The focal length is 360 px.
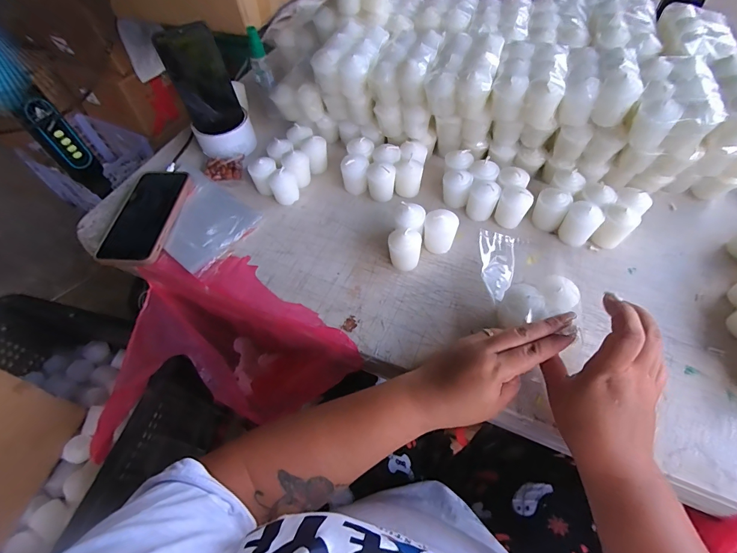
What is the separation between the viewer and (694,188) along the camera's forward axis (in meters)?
0.478

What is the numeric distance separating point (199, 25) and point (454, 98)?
1.191ft

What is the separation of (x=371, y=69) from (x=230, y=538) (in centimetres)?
49.2

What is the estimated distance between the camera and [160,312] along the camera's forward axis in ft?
1.581

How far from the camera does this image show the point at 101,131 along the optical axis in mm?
1620

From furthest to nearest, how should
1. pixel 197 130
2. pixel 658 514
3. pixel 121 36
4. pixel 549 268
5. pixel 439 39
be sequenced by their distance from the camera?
pixel 121 36
pixel 197 130
pixel 439 39
pixel 549 268
pixel 658 514

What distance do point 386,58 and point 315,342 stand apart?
36.9cm

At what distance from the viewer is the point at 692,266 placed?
1.397 ft

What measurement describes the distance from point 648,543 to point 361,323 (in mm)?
283

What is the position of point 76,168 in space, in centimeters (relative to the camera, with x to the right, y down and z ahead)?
(-67.2, -24.9, 82.4)

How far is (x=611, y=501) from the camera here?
265 mm

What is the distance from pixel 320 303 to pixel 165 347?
226 millimetres

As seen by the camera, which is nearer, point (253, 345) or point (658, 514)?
point (658, 514)

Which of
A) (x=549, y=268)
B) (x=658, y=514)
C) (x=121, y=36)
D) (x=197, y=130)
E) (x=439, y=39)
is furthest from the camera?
(x=121, y=36)

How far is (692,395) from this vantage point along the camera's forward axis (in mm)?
337

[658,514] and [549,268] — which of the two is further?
[549,268]

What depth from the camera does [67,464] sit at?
55.6 centimetres

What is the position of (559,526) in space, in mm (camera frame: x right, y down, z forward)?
(213, 278, 399)

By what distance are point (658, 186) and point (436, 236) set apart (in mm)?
305

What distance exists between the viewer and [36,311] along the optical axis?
0.623 metres

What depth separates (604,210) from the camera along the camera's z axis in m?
0.419

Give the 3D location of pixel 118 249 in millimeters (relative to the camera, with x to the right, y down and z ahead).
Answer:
(-550, -60, 786)

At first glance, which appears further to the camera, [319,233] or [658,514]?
[319,233]
